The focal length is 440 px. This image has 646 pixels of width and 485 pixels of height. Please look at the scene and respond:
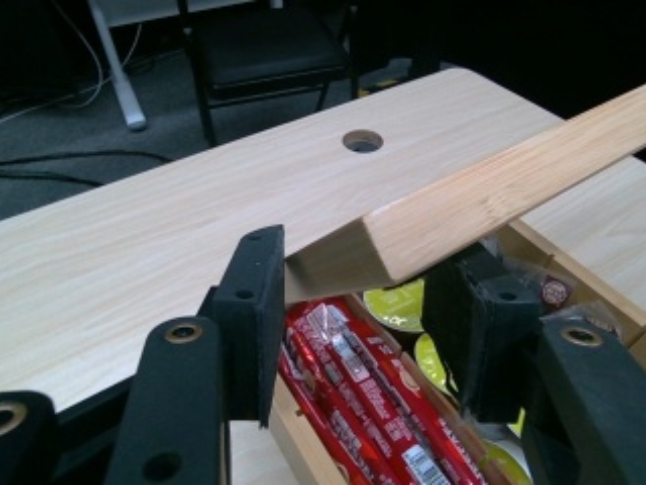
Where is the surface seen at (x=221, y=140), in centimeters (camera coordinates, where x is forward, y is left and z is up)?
(161.2, 37.6, 37.5)

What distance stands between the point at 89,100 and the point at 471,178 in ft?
6.697

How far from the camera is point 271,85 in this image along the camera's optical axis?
113.1cm

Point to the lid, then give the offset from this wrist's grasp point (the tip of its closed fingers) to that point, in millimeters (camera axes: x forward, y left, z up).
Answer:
(521,186), offset (-35, -27, 18)

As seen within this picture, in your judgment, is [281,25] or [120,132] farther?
[120,132]

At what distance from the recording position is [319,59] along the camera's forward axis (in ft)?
3.741

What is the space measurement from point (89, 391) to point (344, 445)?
0.201 meters

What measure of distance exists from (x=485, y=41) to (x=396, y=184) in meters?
1.056

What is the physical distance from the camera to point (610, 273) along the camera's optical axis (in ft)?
1.288

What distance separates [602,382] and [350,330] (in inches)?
8.26

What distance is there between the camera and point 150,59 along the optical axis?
80.42 inches

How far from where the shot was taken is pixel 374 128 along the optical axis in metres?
0.554

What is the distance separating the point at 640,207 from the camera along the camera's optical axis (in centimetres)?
44.9

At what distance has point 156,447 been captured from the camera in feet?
0.160

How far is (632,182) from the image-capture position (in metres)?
0.475

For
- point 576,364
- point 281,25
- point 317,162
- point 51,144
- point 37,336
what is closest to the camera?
point 576,364

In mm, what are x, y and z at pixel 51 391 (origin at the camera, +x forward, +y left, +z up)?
(317, 199, -109)

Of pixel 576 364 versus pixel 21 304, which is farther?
pixel 21 304
